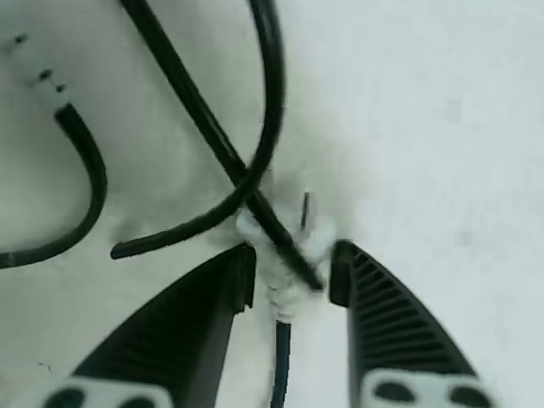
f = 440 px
the spot at pixel x=89, y=317 distance from viewpoint (cm) = 16.9
camera-to-spot at pixel x=430, y=347 distance (cm) = 8.7
real distance the spot at pixel x=40, y=139 to the spot at pixel x=234, y=267 (cm) = 6.5
depth reading for the spot at pixel x=40, y=139 (cm) = 12.3
farther from camera (the spot at pixel x=101, y=191 vs the spot at pixel x=87, y=394) = spot at pixel x=101, y=191
the spot at pixel x=139, y=344 distance from lens (cm) = 9.2
